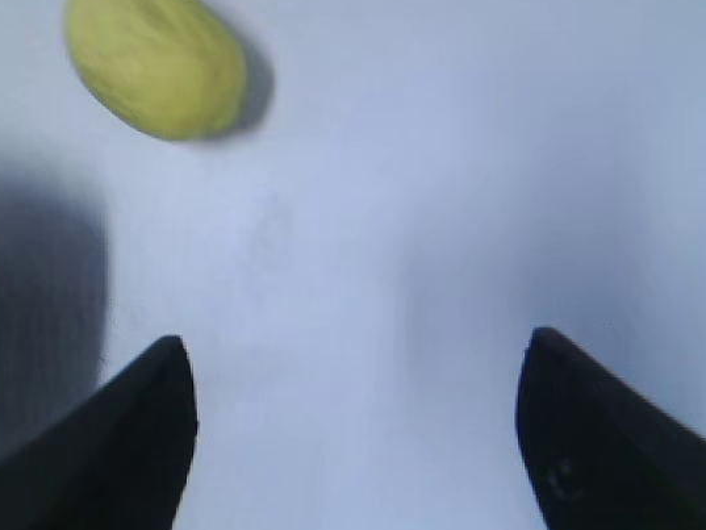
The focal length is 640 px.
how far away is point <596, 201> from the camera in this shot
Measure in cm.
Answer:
29.6 centimetres
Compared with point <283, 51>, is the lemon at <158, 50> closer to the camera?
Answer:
Yes
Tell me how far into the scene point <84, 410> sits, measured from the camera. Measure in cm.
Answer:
9.2 centimetres
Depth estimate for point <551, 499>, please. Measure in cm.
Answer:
10.7 centimetres
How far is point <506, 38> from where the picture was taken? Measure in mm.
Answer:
287 millimetres
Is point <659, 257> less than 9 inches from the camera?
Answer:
No
